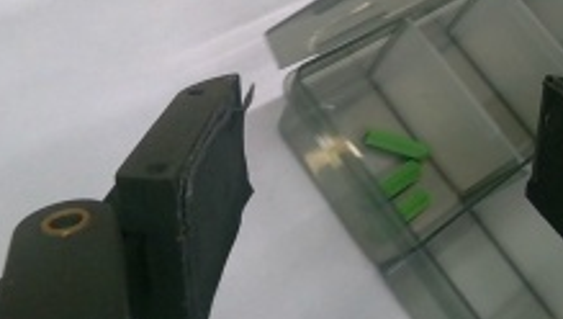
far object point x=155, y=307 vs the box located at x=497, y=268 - the box located at x=497, y=268
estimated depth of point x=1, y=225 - 178mm
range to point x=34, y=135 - 191mm
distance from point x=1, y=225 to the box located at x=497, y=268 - 166mm
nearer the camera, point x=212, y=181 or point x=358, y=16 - point x=212, y=181
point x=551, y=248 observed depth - 182mm
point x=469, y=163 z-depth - 194mm
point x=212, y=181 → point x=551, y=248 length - 142mm
